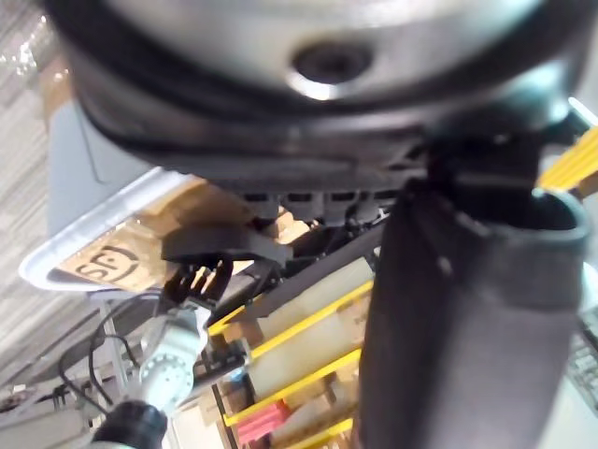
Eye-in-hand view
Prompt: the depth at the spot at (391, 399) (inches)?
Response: 2.2

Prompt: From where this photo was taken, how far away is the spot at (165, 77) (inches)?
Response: 1.7

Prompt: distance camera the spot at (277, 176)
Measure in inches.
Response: 2.5

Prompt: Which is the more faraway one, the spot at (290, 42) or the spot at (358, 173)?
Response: spot at (358, 173)

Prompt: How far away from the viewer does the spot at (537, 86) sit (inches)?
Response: 1.7

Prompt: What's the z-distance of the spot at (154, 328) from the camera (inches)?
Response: 14.7

